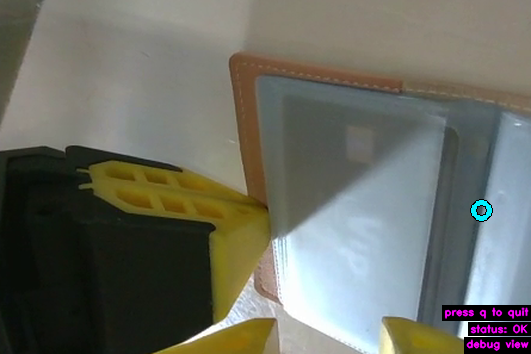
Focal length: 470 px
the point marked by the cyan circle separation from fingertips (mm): 55
